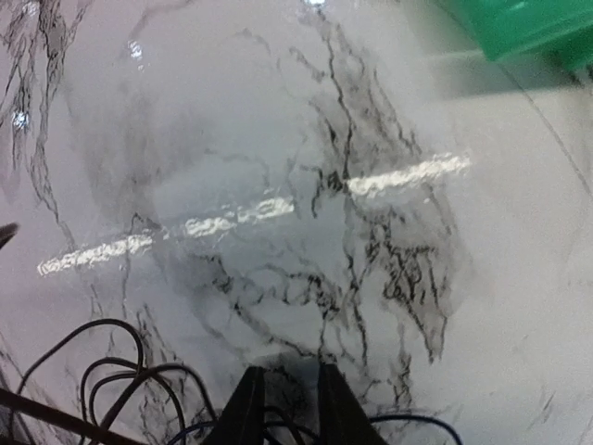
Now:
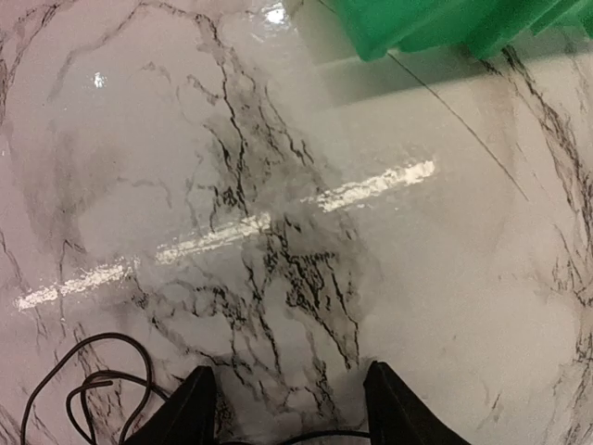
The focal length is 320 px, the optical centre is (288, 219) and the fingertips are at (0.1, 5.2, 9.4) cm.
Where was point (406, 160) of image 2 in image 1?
[502, 162]
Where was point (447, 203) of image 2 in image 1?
[534, 207]
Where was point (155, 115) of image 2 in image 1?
[252, 86]
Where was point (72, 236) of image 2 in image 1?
[145, 211]
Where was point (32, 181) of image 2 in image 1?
[97, 146]
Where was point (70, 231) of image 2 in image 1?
[143, 204]
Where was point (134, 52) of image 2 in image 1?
[225, 16]
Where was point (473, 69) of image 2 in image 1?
[562, 80]
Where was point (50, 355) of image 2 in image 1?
[105, 337]
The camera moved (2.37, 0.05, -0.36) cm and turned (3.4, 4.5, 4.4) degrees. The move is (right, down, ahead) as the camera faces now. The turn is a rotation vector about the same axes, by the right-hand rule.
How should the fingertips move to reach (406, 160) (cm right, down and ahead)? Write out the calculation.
Match in image 1: (502, 162)
Lens distortion: too large to triangulate
Estimated depth ≈ 9.7 cm
Right of the camera ≈ 3.8 cm
Down from the camera ≈ -1.9 cm
Offset = (right, down, depth) − fingertips = (3.8, -1.9, 9.7) − (0.1, 5.2, 9.4) = (3.7, -7.1, 0.3) cm
If I closed now, would that point be between the fingertips? no
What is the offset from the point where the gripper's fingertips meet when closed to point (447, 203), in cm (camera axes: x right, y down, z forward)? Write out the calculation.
Match in image 1: (534, 207)
Lens distortion: too large to triangulate
Estimated depth ≈ 9.6 cm
Right of the camera ≈ 5.2 cm
Down from the camera ≈ -0.5 cm
Offset = (right, down, depth) − fingertips = (5.2, -0.5, 9.6) − (0.1, 5.2, 9.4) = (5.1, -5.7, 0.2) cm
If I closed now, would that point be between the fingertips? no
